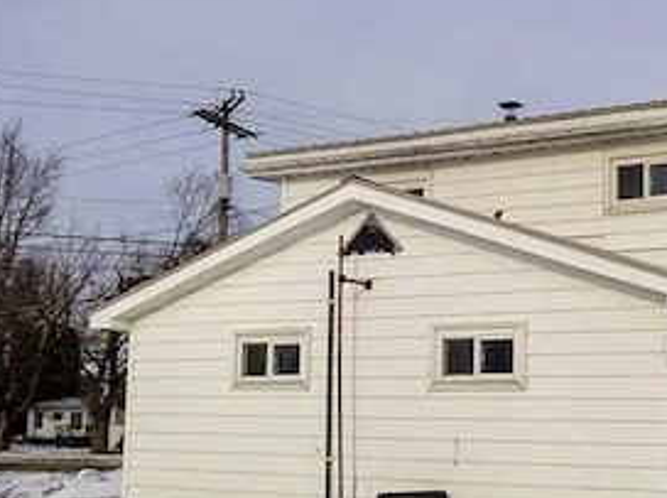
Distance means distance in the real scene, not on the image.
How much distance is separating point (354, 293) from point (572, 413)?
9.85 feet

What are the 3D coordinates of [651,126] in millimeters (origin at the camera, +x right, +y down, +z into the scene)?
(3920, -1531, 13404)

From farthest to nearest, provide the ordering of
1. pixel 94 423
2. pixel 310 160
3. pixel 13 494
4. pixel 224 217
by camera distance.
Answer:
pixel 94 423 → pixel 224 217 → pixel 13 494 → pixel 310 160

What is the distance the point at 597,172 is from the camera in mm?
13959

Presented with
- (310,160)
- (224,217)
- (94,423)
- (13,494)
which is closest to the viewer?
(310,160)

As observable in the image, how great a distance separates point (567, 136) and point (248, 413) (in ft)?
17.3

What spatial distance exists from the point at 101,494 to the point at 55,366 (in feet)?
101

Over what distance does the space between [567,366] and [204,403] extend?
4.85 metres

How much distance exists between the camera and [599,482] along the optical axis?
34.3 feet

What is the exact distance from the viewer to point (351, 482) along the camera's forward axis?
12148 mm

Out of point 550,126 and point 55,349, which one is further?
point 55,349

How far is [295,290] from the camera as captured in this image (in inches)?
513

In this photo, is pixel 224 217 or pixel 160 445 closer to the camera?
pixel 160 445

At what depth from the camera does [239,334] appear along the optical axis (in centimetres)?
1348

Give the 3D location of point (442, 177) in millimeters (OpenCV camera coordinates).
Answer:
(1526, -996, 15483)

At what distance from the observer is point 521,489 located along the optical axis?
10954mm

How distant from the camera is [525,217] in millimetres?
14470

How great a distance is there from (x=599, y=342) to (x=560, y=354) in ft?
1.46

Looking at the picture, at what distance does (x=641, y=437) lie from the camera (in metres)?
10.2

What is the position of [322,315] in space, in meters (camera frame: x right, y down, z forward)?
(-0.12, 0.76, 12.75)

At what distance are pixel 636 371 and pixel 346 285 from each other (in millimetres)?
3610

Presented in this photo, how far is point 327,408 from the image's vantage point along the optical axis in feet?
40.8

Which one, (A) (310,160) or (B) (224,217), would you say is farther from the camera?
(B) (224,217)
